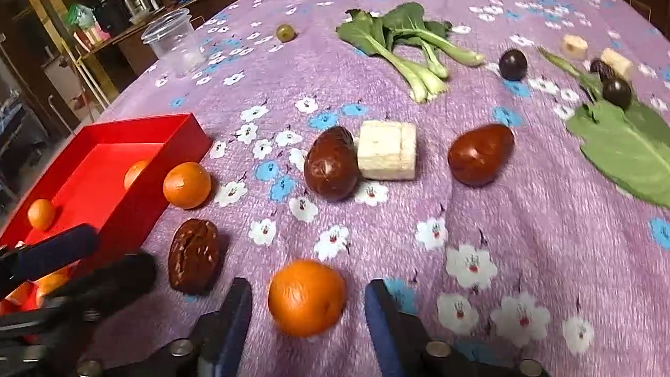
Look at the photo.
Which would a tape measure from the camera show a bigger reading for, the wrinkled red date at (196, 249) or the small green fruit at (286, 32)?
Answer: The small green fruit
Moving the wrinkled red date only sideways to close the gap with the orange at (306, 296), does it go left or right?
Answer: Right
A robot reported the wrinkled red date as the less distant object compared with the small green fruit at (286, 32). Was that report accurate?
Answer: Yes
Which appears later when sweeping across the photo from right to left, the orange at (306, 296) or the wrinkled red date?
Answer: The wrinkled red date
